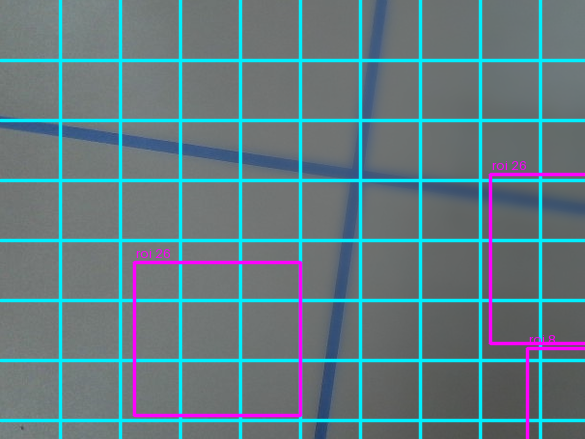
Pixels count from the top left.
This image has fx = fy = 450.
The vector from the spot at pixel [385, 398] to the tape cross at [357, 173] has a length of 19.9 cm.
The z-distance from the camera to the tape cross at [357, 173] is 39.6 cm.
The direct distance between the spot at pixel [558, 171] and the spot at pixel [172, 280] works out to 35.6 cm.
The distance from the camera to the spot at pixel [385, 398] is 39.2 cm.
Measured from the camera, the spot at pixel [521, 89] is 40.2 cm away.
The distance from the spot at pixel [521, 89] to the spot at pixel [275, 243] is 26.0 cm.
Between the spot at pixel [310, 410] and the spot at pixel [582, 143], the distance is 34.0 cm.
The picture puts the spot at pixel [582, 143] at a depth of 40.3 cm.
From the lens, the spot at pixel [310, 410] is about 38.9 cm away.
